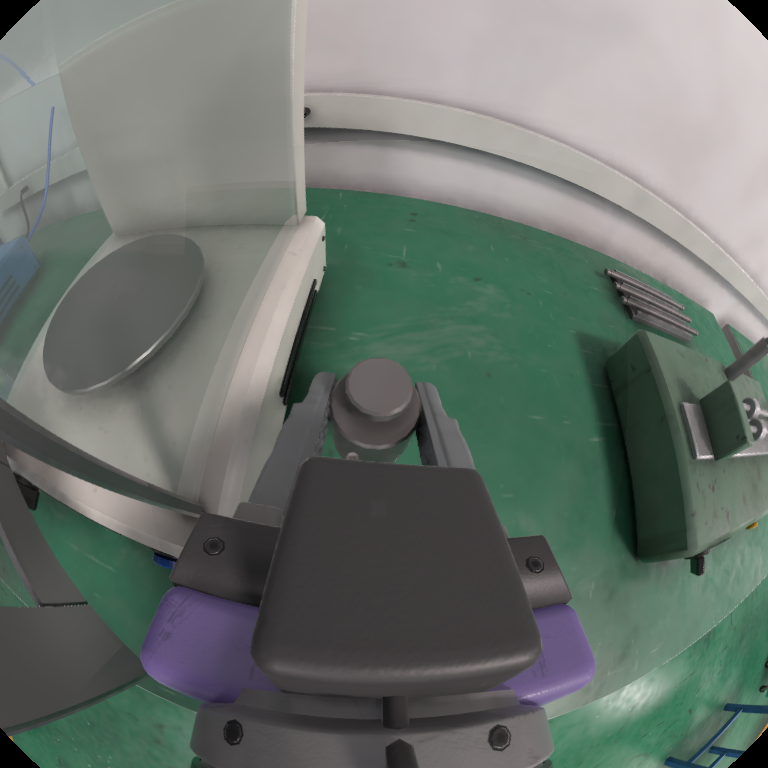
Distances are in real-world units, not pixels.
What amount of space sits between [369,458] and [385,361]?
47 millimetres

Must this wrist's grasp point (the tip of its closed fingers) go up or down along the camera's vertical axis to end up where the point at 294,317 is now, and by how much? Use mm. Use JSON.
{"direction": "up", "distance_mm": 54}

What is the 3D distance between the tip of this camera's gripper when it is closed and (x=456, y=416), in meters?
0.126

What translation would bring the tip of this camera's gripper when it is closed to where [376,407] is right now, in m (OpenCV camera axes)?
(0.002, 0.005, -0.051)

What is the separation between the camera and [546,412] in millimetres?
284

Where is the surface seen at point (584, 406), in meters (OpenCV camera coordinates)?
(0.222, 0.025, 0.294)

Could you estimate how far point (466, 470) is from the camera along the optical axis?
0.165 feet

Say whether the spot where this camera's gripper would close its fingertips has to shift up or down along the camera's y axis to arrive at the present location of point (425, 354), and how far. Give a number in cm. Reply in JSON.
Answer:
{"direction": "up", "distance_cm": 3.3}

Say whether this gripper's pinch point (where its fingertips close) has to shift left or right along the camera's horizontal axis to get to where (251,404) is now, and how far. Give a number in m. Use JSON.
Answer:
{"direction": "left", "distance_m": 0.072}

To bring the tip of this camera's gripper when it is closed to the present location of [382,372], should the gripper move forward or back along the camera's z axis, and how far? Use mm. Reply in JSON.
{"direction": "back", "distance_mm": 43}

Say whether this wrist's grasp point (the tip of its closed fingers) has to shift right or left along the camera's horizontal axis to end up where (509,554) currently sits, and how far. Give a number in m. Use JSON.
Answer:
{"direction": "right", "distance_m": 0.022}

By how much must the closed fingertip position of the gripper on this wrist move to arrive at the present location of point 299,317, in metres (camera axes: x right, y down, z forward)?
(-0.063, -0.057, 0.071)

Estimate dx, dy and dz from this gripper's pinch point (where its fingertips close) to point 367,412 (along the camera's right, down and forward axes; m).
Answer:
(-0.001, 0.007, -0.052)

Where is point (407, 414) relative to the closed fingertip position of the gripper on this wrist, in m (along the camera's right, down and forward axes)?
(0.015, 0.010, -0.032)

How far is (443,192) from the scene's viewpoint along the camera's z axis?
47.7cm

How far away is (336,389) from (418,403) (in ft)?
0.123

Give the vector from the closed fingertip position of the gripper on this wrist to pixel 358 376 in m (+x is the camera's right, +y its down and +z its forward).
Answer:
(-0.005, -0.007, -0.046)

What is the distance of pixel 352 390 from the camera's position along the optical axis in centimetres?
12.0

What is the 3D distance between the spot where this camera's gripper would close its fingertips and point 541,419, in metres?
0.198
